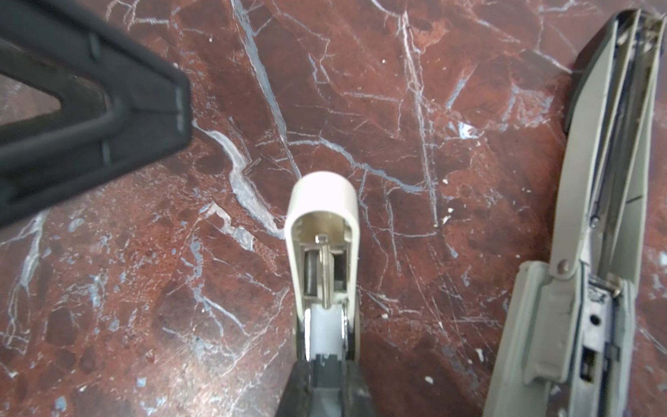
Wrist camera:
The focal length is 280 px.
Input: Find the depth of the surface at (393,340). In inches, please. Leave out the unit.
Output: 5.2
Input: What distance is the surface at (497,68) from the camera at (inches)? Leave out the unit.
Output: 7.1
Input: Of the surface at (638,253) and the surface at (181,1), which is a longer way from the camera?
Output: surface at (181,1)
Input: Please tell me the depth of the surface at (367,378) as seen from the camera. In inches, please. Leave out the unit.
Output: 5.0
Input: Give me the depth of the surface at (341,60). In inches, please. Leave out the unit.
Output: 7.3
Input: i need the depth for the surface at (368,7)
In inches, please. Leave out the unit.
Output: 7.8
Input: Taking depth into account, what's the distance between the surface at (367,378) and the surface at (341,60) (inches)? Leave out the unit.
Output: 6.8
